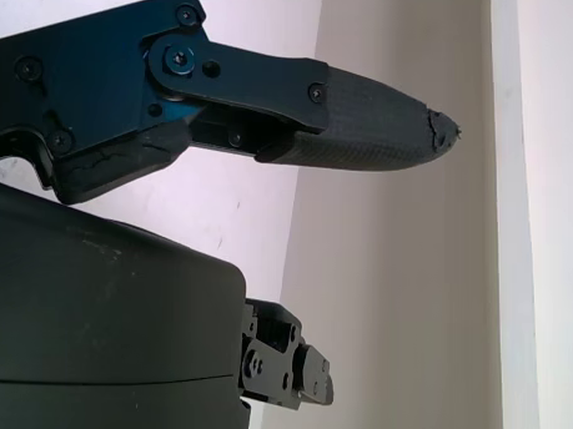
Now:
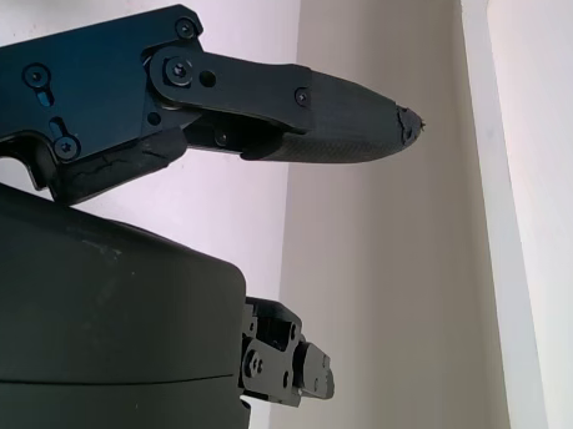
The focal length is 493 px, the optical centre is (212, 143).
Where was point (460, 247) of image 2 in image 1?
[466, 210]
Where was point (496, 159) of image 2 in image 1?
[509, 125]
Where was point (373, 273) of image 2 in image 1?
[380, 229]
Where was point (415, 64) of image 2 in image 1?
[439, 32]
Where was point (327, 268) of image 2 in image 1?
[336, 222]
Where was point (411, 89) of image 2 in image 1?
[433, 56]
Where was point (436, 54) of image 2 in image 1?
[461, 23]
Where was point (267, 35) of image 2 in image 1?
out of view
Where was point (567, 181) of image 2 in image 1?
out of view
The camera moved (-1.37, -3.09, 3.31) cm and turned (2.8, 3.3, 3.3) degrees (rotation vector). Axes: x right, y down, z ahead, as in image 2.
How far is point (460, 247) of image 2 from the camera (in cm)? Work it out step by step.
Same point in image 1: (466, 210)
Lens distortion: small
With the camera's turn undone = (466, 210) rotated by (-2.8, -3.3, -3.3) degrees = (437, 219)
Parallax in y = 219 - 247 = -28 px
Pixels from centre = 219 - 143 = 76 px
Depth = (focal length * move down - pixels from centre * move ahead) / parallax = (493 * (-3.09) - 76 * 3.31) / (-28) = (-1523.37 - 251.56) / (-28) = -1774.93 / (-28) = 63.4 cm
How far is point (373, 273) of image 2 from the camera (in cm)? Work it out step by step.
Same point in image 1: (380, 229)
Lens distortion: small
With the camera's turn undone = (380, 229) rotated by (-2.8, -3.3, -3.3) degrees = (356, 243)
Parallax in y = 243 - 273 = -30 px
Pixels from centre = 243 - 143 = 100 px
Depth = (focal length * move down - pixels from centre * move ahead) / parallax = (493 * (-3.09) - 100 * 3.31) / (-30) = (-1523.37 - 331) / (-30) = -1854.37 / (-30) = 61.8 cm
